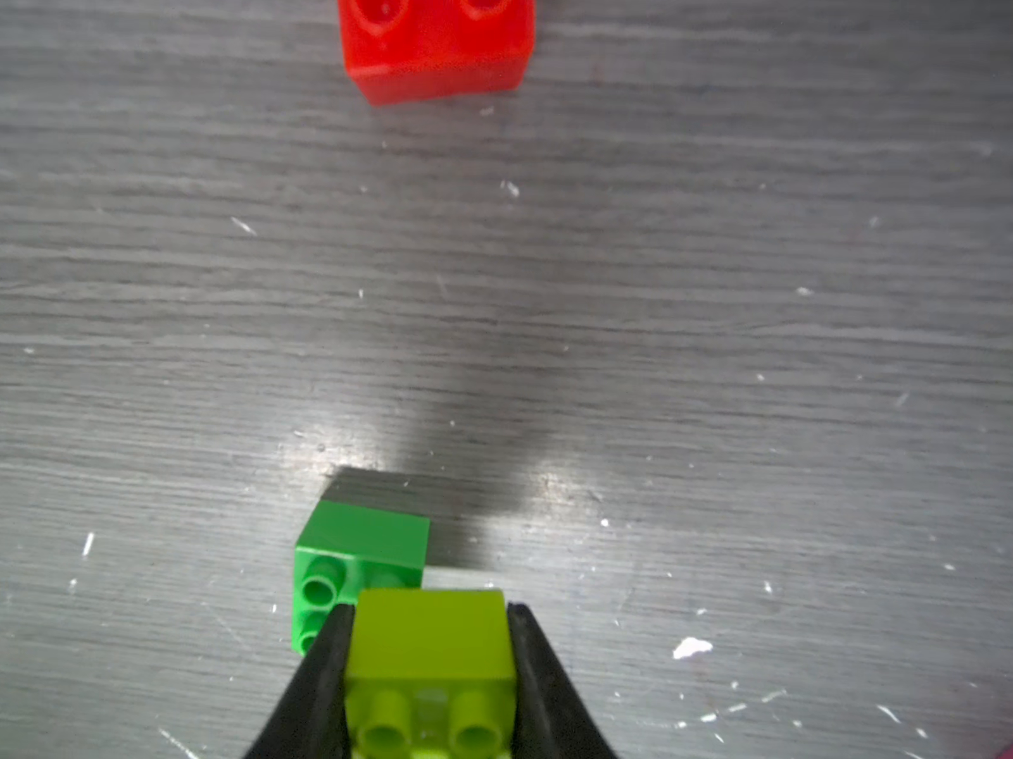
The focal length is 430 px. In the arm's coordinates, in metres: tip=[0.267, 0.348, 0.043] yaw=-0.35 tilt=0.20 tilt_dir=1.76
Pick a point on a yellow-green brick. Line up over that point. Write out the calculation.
Yellow-green brick: pixel (427, 651)
Going straight down, the gripper lands at: (446, 625)
Gap right in the image ≈ -0.002 m
Gap up in the image ≈ 0.009 m, ignoring height (the point only appears below the landing spot because of the viewpoint)
Image right, in the arm's axes = (cos(yaw), sin(yaw)) = (cos(-0.35), sin(-0.35)) = (0.939, -0.343)
Image up, in the arm's axes = (-sin(yaw), cos(yaw)) = (0.343, 0.939)
Move = gap right * image right + gap up * image up = -0.002 * (0.939, -0.343) + 0.009 * (0.343, 0.939) = (0.001, 0.009) m
Goal = tip + move = (0.267, 0.348) + (0.001, 0.009) = (0.268, 0.357) m
Length of the move = sqrt(0.001^2 + 0.009^2) = 0.009 m
Lined up already (within 0.02 m)? 0.009 < 0.02, so yes
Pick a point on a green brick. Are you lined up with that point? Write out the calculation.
Green brick: pixel (359, 559)
Going straight down, the gripper lands at: (446, 625)
Gap right in the image ≈ -0.021 m
Gap up in the image ≈ 0.009 m
Image right, in the arm's axes = (cos(yaw), sin(yaw)) = (cos(-0.35), sin(-0.35)) = (0.939, -0.343)
Image up, in the arm's axes = (-sin(yaw), cos(yaw)) = (0.343, 0.939)
Move = gap right * image right + gap up * image up = -0.021 * (0.939, -0.343) + 0.009 * (0.343, 0.939) = (-0.017, 0.016) m
Goal = tip + move = (0.267, 0.348) + (-0.017, 0.016) = (0.250, 0.364) m
Length of the move = sqrt((-0.017)^2 + 0.016^2) = 0.023 m
Lined up (within 0.02 m)? 0.023 >= 0.02, so no
